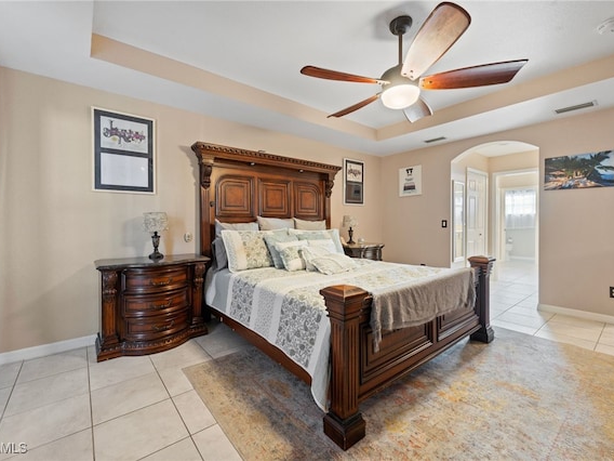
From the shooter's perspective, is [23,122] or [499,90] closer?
[23,122]

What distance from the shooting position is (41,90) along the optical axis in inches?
97.1

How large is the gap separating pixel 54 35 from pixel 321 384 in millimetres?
2971

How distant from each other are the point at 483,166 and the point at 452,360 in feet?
16.6

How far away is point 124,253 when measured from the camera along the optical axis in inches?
113

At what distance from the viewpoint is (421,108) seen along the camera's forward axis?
265cm

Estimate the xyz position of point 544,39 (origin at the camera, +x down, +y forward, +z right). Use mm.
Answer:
(-1615, 2460, 2001)

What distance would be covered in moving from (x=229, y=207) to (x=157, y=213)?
93 centimetres

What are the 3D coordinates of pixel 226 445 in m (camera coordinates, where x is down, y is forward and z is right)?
(1.15, 1.50, -0.43)

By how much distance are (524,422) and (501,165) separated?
5.88 meters

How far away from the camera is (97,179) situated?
107 inches

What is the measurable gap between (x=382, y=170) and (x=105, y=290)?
16.2 feet

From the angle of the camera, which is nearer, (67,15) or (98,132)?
(67,15)

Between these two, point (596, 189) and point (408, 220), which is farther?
point (408, 220)

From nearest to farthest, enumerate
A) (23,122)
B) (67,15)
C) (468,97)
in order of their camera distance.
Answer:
1. (67,15)
2. (23,122)
3. (468,97)

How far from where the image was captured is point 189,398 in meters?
1.90

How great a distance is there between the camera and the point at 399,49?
2319 mm

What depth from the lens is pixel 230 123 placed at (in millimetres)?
3641

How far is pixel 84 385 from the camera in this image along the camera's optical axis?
202 centimetres

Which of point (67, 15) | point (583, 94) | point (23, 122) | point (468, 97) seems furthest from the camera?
point (468, 97)

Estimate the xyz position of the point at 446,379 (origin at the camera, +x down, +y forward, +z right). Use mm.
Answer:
(1126, 2179, 1055)

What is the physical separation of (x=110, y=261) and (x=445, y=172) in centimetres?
486

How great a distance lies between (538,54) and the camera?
2671 millimetres
